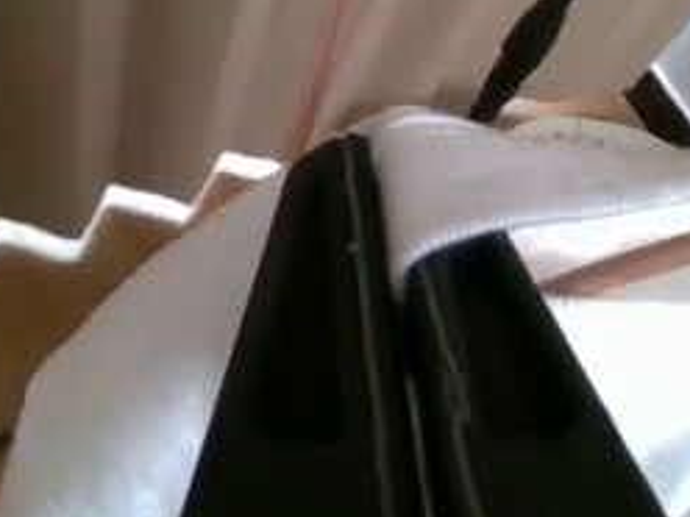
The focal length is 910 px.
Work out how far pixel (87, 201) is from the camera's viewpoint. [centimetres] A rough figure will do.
124 centimetres

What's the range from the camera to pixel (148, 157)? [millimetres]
1201 millimetres

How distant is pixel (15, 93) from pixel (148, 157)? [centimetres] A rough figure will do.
22 centimetres

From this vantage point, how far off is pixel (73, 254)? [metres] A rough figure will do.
1.35 metres

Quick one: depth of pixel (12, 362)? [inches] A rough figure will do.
49 inches

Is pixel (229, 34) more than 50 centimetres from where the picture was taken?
yes

